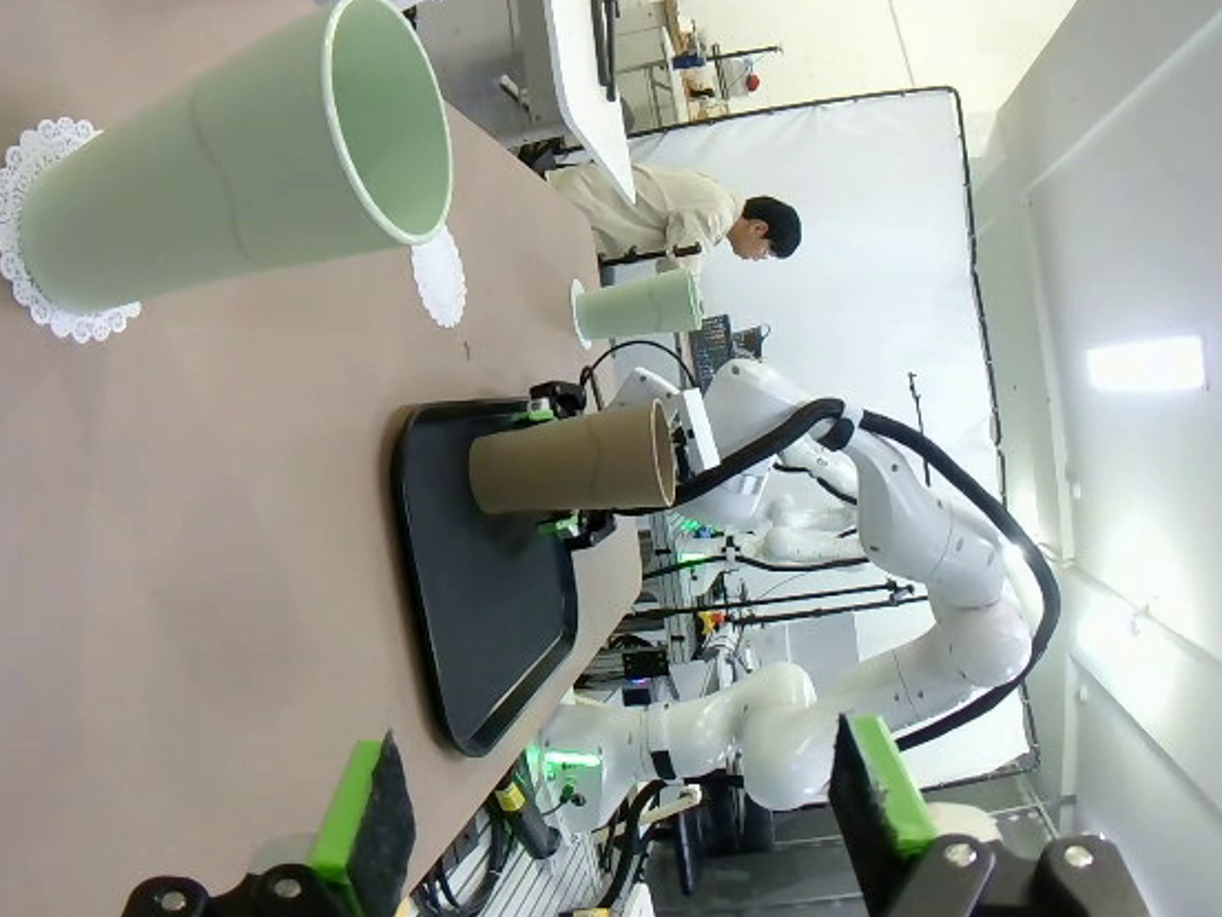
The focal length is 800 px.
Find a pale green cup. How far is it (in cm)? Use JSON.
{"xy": [302, 151], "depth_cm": 19.8}
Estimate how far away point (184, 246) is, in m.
0.230
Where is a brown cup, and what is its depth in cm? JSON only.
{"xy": [607, 457], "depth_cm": 60.6}
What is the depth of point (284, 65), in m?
0.191
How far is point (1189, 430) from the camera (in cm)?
251.2
